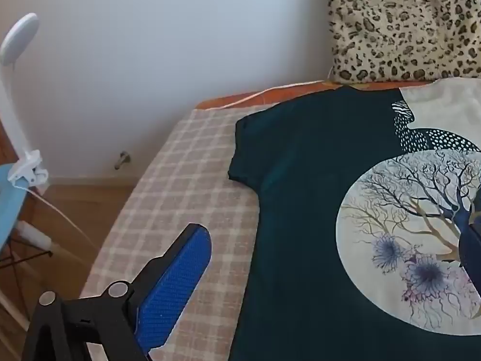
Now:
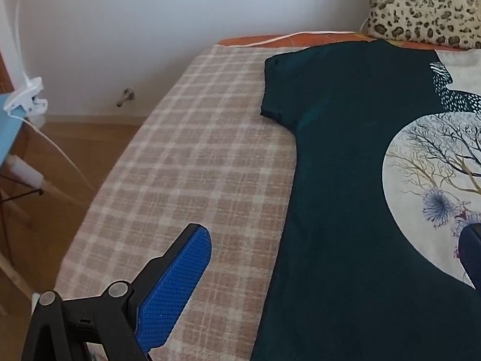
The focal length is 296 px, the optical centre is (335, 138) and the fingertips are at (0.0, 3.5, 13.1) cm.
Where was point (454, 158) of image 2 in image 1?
[409, 201]
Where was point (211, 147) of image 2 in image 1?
[189, 212]
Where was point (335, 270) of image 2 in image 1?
[291, 318]
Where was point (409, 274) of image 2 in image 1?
[357, 318]
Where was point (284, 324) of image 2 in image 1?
out of view
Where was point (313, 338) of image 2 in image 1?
out of view
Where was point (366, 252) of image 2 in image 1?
[318, 301]
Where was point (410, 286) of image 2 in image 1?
[358, 329]
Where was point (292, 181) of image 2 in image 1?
[255, 240]
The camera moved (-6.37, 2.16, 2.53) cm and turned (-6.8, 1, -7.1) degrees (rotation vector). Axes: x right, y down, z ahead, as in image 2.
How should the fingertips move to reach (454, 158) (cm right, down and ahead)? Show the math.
Match in image 1: (409, 201)
Lens distortion: too large to triangulate
Estimated depth ≈ 32.5 cm
Right of the camera ≈ 13.9 cm
Down from the camera ≈ 2.3 cm
Offset = (right, down, depth) - fingertips = (13.9, 2.3, 32.5) - (0.0, 3.5, 13.1) = (13.9, -1.2, 19.4) cm
Between the fingers? no
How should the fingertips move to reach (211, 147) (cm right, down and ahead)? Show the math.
Match in image 1: (189, 212)
Lens distortion: too large to triangulate
Estimated depth ≈ 34.4 cm
Right of the camera ≈ -15.4 cm
Down from the camera ≈ 1.0 cm
Offset = (right, down, depth) - fingertips = (-15.4, 1.0, 34.4) - (0.0, 3.5, 13.1) = (-15.4, -2.5, 21.3) cm
Between the fingers? no
